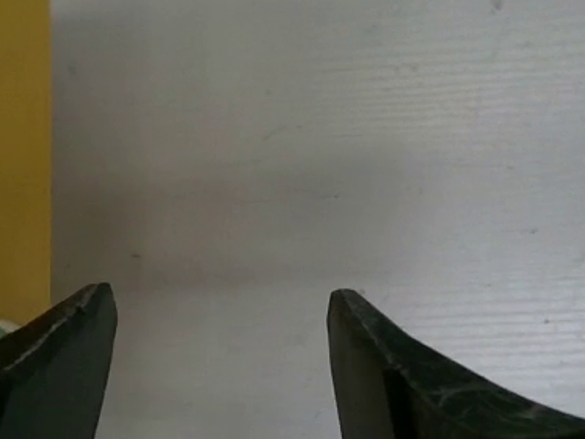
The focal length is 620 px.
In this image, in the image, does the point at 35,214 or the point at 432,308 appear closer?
the point at 35,214

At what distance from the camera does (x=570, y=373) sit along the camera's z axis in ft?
0.784

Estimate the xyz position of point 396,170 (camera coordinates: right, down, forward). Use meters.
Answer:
(0.039, -0.019, 0.240)

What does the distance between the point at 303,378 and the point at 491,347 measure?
0.245 feet

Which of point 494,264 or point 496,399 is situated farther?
point 494,264

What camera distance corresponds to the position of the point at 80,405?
0.118 metres

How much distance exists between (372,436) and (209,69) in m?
0.180

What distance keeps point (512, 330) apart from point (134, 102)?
0.174 metres

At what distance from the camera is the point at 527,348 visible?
0.788ft

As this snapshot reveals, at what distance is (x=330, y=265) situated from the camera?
247 mm

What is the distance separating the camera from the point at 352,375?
0.116 m

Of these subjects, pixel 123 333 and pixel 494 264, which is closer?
pixel 494 264

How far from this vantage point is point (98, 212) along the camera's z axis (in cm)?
25.8

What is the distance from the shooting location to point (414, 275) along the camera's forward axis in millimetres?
243

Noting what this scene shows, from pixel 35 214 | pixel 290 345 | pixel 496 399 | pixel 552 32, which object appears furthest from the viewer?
pixel 290 345

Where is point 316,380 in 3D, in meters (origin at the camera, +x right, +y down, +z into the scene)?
(0.009, 0.066, 0.253)

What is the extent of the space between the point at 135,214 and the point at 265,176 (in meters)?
0.058

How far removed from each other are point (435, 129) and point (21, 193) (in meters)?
0.150

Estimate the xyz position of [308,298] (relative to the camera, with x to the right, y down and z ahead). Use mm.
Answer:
(6, 32, 250)

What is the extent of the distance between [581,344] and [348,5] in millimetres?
154

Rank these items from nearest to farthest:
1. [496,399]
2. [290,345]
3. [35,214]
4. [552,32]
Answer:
[496,399], [35,214], [552,32], [290,345]

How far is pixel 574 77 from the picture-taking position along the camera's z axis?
8.97 inches

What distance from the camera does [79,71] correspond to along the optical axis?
252mm
